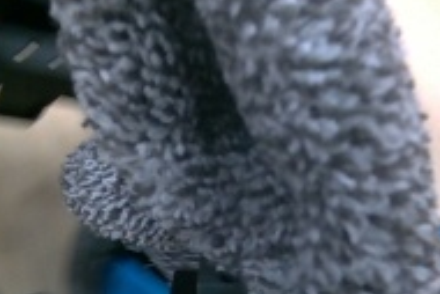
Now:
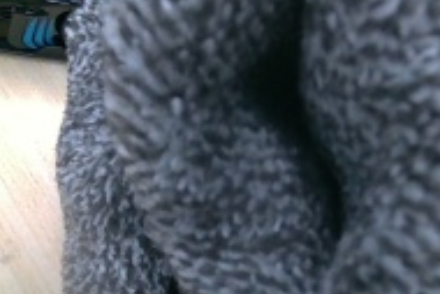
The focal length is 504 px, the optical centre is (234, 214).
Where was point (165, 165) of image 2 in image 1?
moved
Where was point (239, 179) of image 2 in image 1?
moved
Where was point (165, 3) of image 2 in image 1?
moved
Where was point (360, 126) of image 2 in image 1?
moved
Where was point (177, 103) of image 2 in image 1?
moved
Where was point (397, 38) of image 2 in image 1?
moved
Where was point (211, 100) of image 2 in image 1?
moved
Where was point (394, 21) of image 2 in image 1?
moved
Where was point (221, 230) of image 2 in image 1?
moved
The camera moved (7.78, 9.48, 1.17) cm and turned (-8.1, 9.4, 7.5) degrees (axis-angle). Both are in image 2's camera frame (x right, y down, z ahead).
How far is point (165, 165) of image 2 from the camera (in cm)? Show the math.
In image 1: it moved, so can't triangulate
Estimated depth ≈ 7.0 cm
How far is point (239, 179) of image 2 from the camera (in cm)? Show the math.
In image 1: it moved, so can't triangulate
Estimated depth ≈ 7.2 cm
